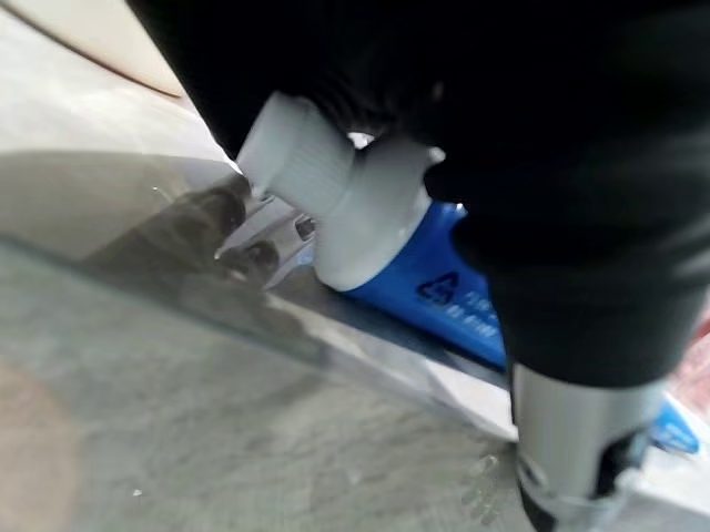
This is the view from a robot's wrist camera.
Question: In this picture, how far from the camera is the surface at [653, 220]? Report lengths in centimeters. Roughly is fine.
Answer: 6 centimeters or so.

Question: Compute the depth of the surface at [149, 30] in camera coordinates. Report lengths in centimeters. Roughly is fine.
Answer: Estimated at 9 centimeters.

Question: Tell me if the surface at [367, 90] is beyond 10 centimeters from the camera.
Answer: no

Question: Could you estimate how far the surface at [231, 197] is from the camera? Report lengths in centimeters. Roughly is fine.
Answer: It's about 17 centimeters away.

